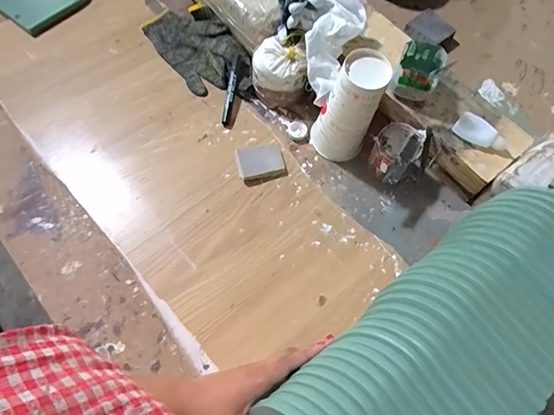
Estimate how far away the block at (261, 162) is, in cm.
62.0
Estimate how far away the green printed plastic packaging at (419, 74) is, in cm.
58.7
